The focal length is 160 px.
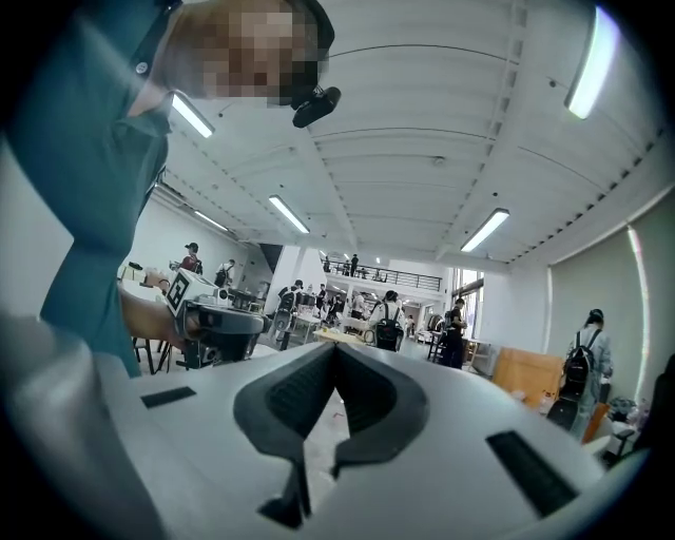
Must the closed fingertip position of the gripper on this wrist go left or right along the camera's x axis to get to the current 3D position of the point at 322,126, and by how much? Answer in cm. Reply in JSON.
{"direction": "left", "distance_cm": 16.1}

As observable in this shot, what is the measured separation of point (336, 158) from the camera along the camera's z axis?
1.70 meters

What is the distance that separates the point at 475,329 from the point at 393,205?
4.85 m

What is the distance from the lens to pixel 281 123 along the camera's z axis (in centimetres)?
130.6

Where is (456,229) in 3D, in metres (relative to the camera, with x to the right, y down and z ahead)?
(1.938, -0.625, 2.247)

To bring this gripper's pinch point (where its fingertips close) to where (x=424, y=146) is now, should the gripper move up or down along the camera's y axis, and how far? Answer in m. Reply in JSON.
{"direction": "up", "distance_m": 1.248}

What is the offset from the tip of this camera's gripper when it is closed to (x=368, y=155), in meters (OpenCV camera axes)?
(0.340, -1.300, 1.443)

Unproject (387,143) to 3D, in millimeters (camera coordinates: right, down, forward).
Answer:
(497, -1255, 1345)

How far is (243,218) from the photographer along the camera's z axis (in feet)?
13.63

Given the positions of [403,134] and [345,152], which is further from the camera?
[345,152]

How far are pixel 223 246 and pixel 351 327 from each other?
4.81 m

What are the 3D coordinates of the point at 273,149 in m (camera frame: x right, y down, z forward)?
(-0.827, -1.502, 1.671)

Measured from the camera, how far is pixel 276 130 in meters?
1.39

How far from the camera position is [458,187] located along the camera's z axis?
1549mm

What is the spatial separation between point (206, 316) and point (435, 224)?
298.7 cm

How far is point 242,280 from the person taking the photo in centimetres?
524.8

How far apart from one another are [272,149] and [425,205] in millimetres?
2227

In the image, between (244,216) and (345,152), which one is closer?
(345,152)

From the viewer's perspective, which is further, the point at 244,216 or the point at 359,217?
the point at 244,216

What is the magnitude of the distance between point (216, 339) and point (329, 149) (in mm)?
2004

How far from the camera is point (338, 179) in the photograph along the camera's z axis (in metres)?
2.05

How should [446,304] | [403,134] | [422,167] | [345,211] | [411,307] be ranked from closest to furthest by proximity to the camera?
[403,134] → [422,167] → [345,211] → [446,304] → [411,307]

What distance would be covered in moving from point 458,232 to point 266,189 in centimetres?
345.3

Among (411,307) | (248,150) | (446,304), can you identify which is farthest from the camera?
(411,307)

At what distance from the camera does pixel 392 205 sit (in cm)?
228.4

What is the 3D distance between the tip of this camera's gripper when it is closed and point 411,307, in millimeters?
6405

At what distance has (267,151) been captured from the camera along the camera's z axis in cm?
171.3
